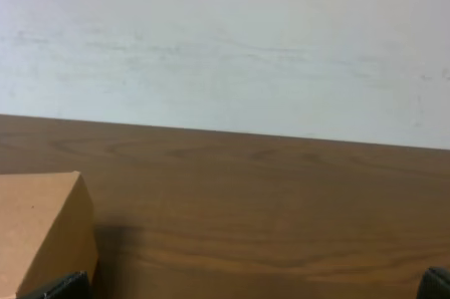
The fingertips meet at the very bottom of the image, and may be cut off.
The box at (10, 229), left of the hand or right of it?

Left

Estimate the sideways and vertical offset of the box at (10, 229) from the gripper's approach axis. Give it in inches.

5.9 inches to the left / 1.8 inches down

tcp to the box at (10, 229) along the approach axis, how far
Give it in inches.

3.9 inches

